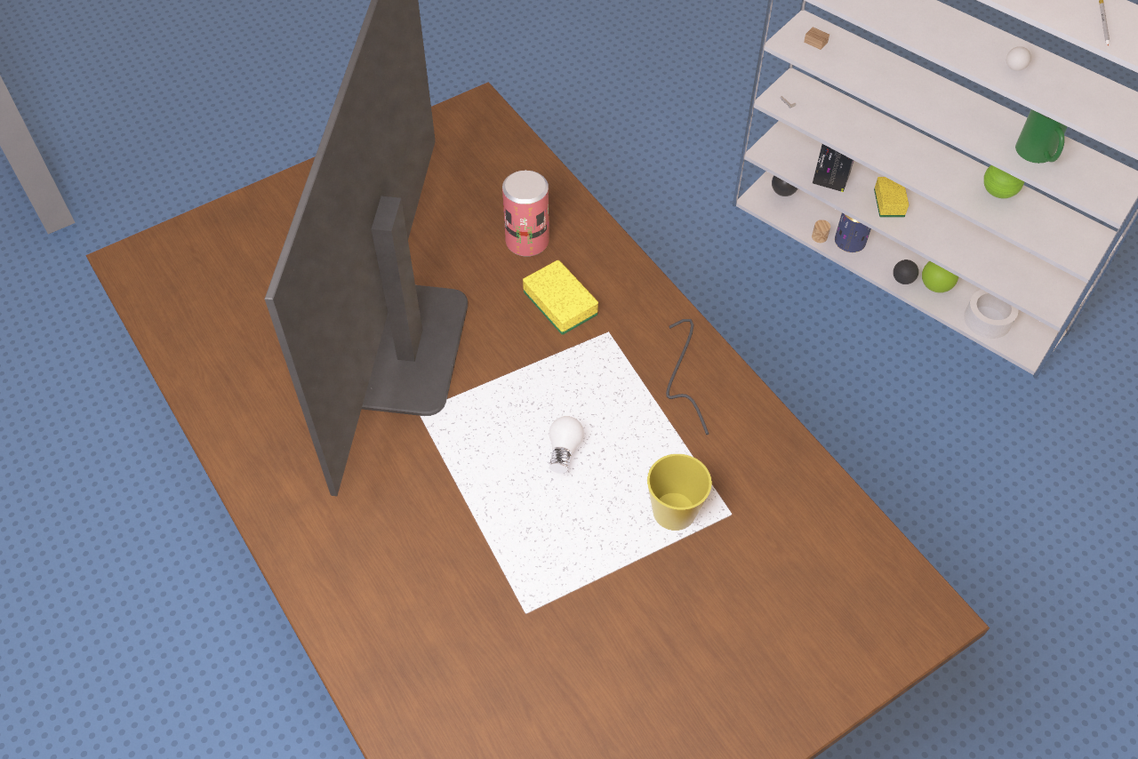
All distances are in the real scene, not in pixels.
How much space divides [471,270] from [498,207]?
0.133 meters

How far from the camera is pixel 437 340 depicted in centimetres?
163.6

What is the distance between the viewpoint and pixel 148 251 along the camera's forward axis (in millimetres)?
1744

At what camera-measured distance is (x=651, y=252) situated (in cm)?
271.9

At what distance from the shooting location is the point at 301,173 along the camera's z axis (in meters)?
1.839

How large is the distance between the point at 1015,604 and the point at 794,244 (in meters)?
0.968

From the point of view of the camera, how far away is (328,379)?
4.218ft

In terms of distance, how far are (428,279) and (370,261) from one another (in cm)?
30.4

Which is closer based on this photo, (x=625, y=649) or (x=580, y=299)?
(x=625, y=649)

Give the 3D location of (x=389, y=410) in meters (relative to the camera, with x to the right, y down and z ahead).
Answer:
(-0.243, 0.042, 1.572)

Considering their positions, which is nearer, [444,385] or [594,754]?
[594,754]

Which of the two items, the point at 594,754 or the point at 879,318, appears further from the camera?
the point at 879,318

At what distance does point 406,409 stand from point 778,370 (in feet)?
3.856

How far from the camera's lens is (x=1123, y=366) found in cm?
253.9

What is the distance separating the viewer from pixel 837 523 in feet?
4.884

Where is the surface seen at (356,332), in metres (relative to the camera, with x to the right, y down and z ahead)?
(-0.255, -0.056, 1.383)

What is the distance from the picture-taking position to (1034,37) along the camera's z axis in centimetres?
316.9
